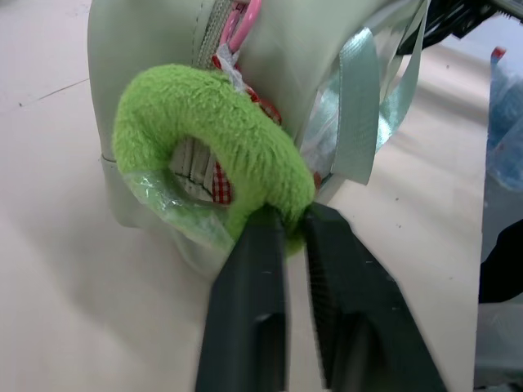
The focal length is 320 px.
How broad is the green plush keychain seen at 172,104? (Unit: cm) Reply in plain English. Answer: The width across the green plush keychain seen at 172,104 works out to 6.8 cm.
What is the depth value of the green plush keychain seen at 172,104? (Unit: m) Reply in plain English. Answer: Along the camera's viewing axis, the green plush keychain seen at 172,104 is 0.092 m out.
